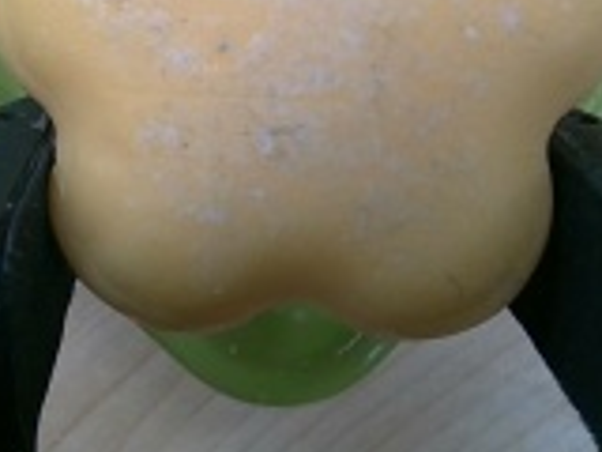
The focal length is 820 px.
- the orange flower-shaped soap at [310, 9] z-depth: 7 centimeters
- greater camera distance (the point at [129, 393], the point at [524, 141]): the point at [129, 393]
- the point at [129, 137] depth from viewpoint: 7 centimeters
